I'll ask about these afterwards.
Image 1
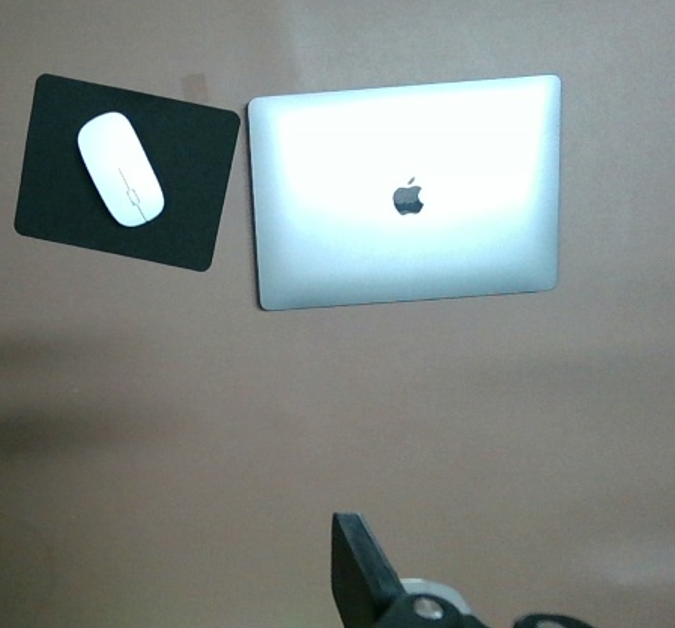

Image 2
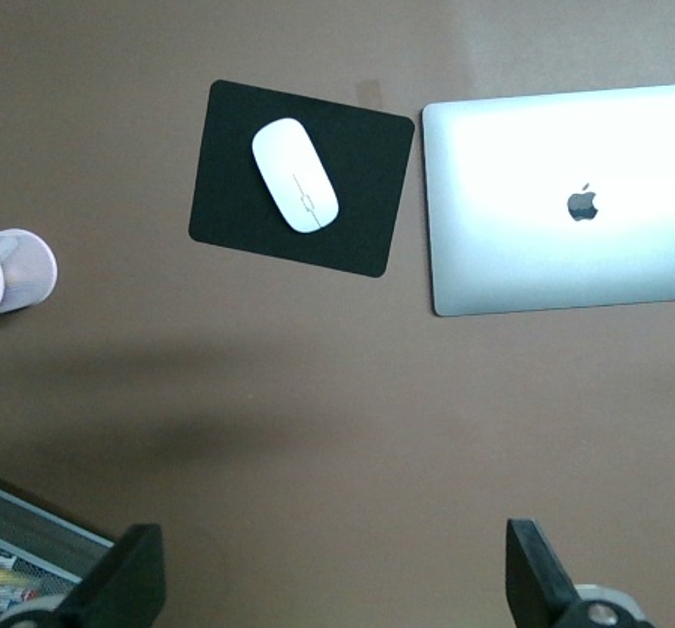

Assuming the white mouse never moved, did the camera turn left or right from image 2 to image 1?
right
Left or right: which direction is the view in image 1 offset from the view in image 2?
right
